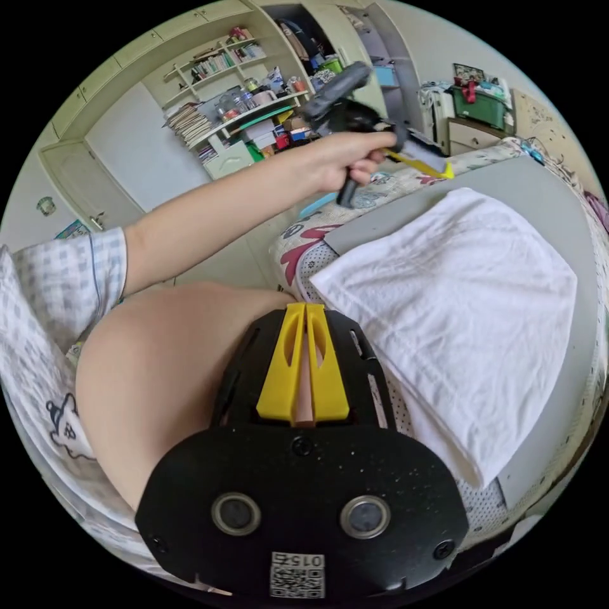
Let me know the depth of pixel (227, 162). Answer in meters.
1.202 m.
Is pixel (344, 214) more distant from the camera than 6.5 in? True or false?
True.
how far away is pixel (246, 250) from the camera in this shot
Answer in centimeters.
131.5 cm.
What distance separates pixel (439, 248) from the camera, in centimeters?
17.2 cm.
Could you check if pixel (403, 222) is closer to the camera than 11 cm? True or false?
False.
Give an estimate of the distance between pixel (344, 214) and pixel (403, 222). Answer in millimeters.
97 mm.
